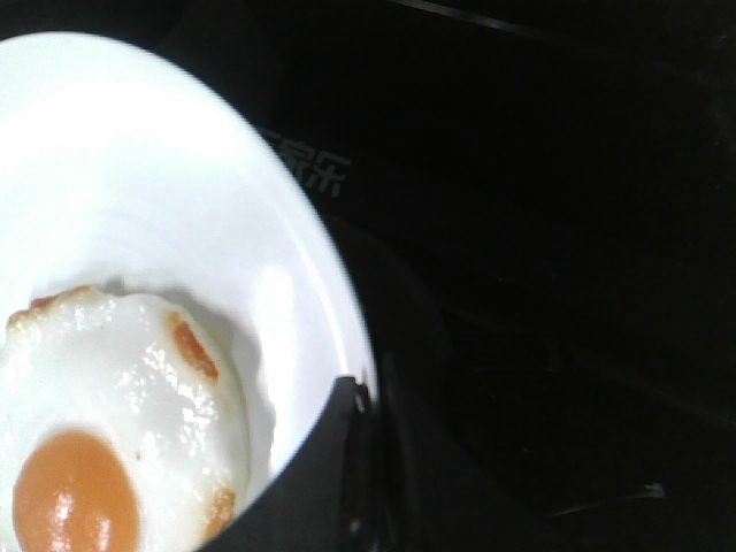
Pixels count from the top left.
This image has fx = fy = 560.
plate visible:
Yes
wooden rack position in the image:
Can't see any wooden rack
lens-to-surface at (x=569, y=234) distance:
186 millimeters
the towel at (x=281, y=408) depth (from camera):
No towel in view
